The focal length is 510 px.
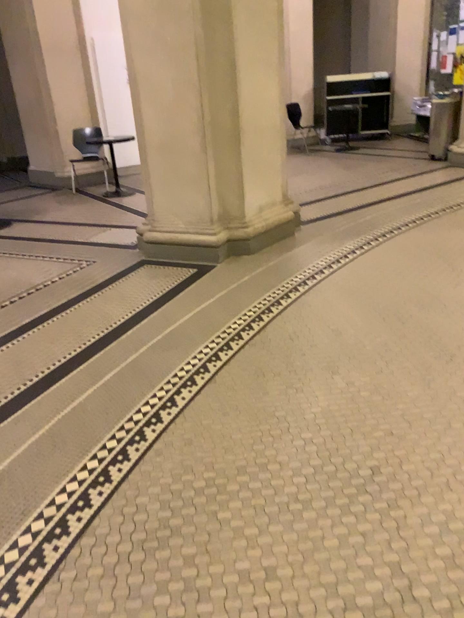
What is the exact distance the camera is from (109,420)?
2.20 metres

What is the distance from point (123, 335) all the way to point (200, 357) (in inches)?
21.7

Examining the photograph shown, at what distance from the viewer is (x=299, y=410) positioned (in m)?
2.17

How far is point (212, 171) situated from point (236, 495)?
2798mm

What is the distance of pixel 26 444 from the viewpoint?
6.86 ft

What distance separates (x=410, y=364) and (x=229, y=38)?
2.66 m

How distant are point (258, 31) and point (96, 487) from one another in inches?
135

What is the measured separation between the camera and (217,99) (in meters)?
3.82

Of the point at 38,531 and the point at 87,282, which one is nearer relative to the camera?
the point at 38,531

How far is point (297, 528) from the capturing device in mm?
1607

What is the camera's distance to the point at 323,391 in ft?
7.50

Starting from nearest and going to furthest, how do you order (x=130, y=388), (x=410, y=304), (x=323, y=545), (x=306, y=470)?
1. (x=323, y=545)
2. (x=306, y=470)
3. (x=130, y=388)
4. (x=410, y=304)

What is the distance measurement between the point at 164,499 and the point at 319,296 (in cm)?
181

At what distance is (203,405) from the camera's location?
2.26 m

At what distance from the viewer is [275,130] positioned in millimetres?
4484

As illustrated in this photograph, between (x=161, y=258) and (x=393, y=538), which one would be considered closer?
(x=393, y=538)

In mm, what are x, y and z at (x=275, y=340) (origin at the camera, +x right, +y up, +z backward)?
(239, -205, -2750)

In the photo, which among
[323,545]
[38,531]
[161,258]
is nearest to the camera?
[323,545]

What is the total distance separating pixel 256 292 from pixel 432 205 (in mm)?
2596

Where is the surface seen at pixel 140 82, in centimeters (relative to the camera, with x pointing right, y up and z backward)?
(-68, 165, -383)

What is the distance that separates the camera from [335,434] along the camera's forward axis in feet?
6.58

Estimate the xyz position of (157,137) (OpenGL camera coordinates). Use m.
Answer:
(-0.56, 1.25, -3.87)
